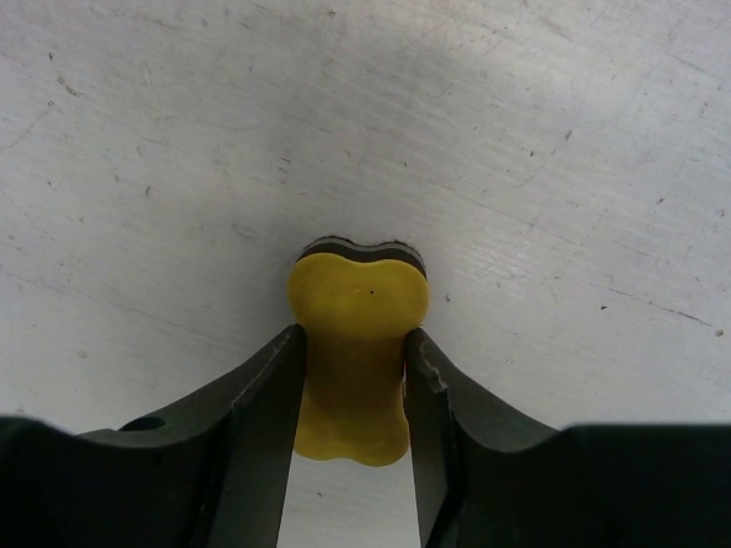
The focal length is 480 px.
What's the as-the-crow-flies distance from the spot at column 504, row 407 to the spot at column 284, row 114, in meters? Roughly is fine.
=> ~0.10 meters
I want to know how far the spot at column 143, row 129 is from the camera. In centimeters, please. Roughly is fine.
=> ~14 centimeters
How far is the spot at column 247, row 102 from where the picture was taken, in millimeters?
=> ~134 millimeters
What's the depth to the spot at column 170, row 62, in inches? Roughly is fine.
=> ~5 inches
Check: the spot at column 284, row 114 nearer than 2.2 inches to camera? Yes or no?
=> no
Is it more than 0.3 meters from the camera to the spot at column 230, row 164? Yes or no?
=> no
